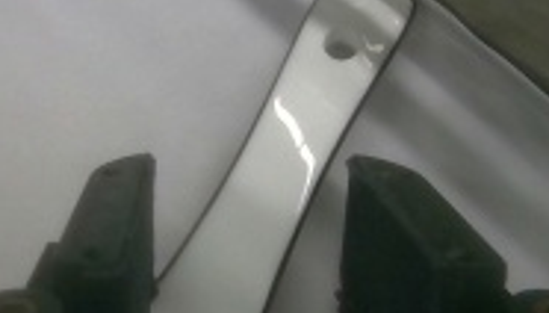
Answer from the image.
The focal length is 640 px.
Question: Going by depth from the camera, is pixel 196,264 the nearer one relative to pixel 146,276? Return a boolean.
Answer: False

Question: pixel 311,137 or pixel 461,267 nearer to camera
Answer: pixel 461,267

Question: Range to pixel 547,36? (Unit: m)
Answer: 0.106

Question: What distance separates pixel 396,90 from pixel 461,267? (Unit: m)
Answer: 0.058

